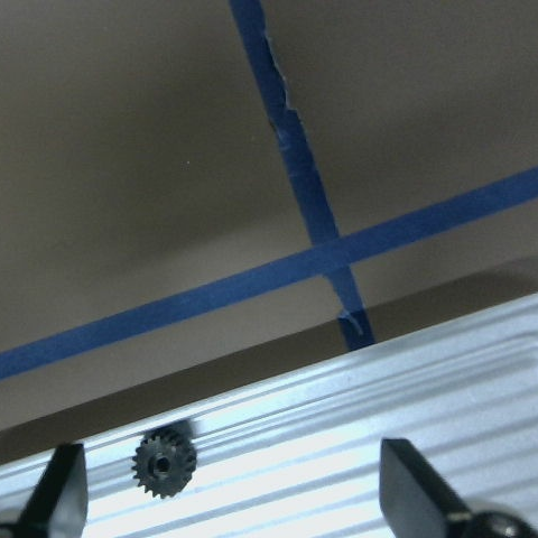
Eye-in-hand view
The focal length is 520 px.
1. Tell me how much farther the gripper must advance to line up with the small black bearing gear. Report lengths in millimeters. Reply in plain English.
The along-axis distance from the fingertips to the small black bearing gear works out to 24 mm.
2. Horizontal alignment with the small black bearing gear requires moving which way, left or right? Reply in plain English.
Aligning the TCP with the small black bearing gear requires a shift to the left.
